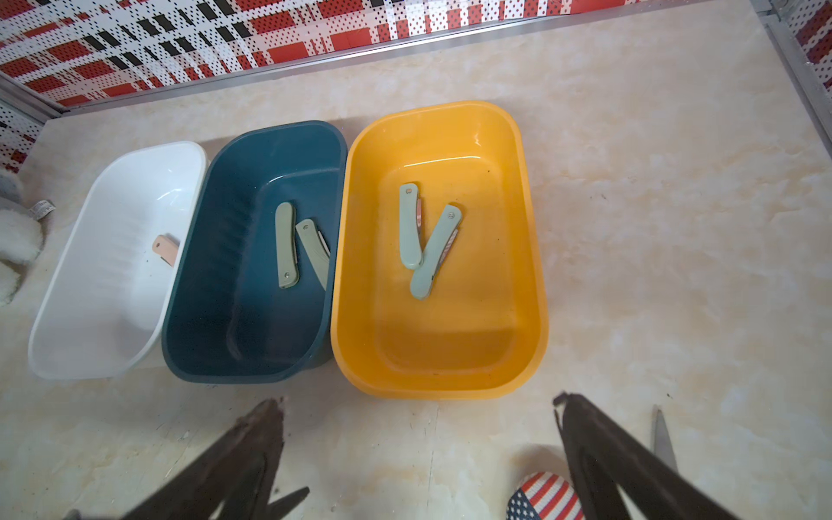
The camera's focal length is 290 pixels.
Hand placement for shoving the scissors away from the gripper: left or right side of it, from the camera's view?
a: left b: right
a: left

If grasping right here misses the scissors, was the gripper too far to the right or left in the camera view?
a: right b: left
b: left

